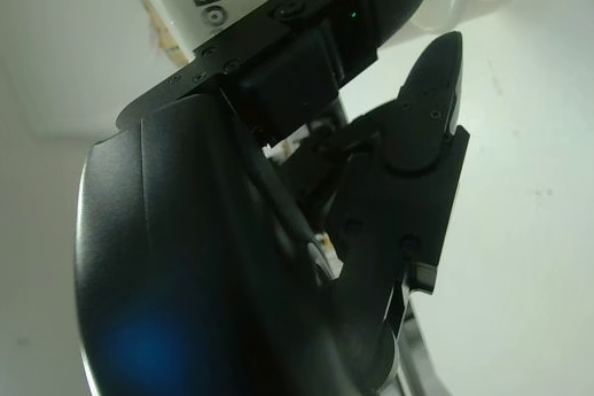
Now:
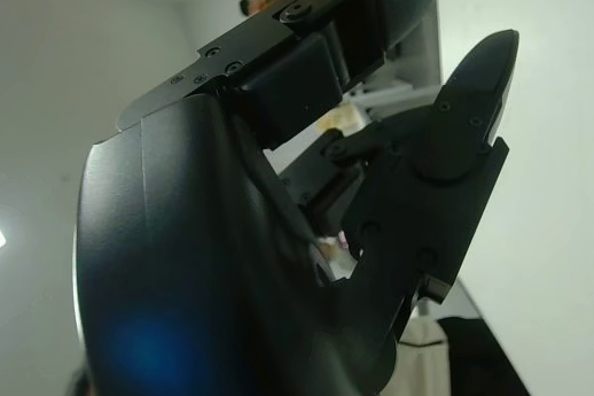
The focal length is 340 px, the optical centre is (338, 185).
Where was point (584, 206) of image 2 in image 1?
[457, 304]
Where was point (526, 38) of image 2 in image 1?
hidden
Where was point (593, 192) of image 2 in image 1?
[457, 291]
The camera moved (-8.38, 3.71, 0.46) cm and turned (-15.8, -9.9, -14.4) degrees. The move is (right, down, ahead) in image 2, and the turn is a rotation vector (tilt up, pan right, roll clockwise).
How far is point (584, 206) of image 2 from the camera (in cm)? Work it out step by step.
In image 1: (457, 304)
Lens distortion: small
With the camera's turn undone = (457, 304) rotated by (15.8, 9.9, 14.4) degrees = (494, 244)
Disparity in x = 494 - 584 = -90 px
Pixels from centre = 494 - 338 = 156 px
Depth = (focal length · move right - pixels from centre · move ahead) / disparity = (340 · (-8.38) - 156 · 0.46) / (-90) = (-2849.2 - 71.76) / (-90) = -2920.96 / (-90) = 32.5 cm
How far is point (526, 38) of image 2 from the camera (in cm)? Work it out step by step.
In image 1: hidden, so can't triangulate
Depth by eye ≈ 35.3 cm
